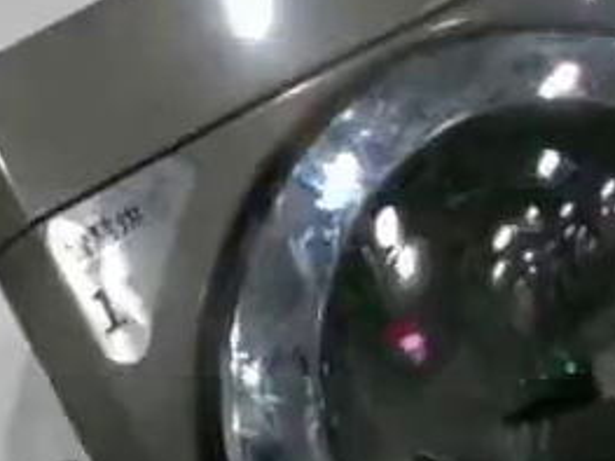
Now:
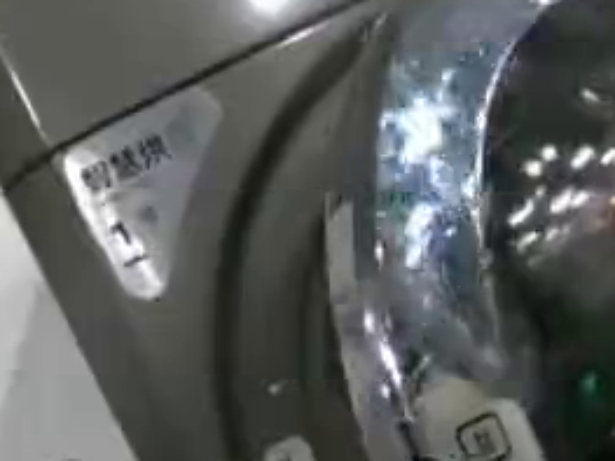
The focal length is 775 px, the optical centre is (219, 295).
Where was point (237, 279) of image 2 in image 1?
[216, 342]
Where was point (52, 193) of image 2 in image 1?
[34, 263]
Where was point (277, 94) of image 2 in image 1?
[251, 162]
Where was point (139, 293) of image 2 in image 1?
[120, 358]
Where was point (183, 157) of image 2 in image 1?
[160, 224]
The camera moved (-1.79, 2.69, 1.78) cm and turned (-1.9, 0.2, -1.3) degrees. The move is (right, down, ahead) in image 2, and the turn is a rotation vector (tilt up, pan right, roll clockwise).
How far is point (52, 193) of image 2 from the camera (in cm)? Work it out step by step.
In image 1: (34, 263)
Lens distortion: small
Corrected for the turn = (34, 263) rotated by (1.9, -0.2, 1.3) degrees = (32, 233)
Disparity in y = 233 - 193 = 40 px
Pixels from centre = 233 - 295 = -62 px
Depth = (focal length · move down - pixels from centre · move ahead) / disparity = (775 · 2.69 - (-62) · 1.78) / 40 = (2084.75 - (-110.36)) / 40 = 2195.11 / 40 = 54.9 cm
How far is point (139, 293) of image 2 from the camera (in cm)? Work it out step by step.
In image 1: (120, 358)
Lens distortion: small
Corrected for the turn = (120, 358) rotated by (1.9, -0.2, 1.3) degrees = (116, 330)
Disparity in y = 330 - 293 = 37 px
Pixels from centre = 330 - 295 = 35 px
Depth = (focal length · move down - pixels from centre · move ahead) / disparity = (775 · 2.69 - 35 · 1.78) / 37 = (2084.75 - 62.3) / 37 = 2022.45 / 37 = 54.7 cm
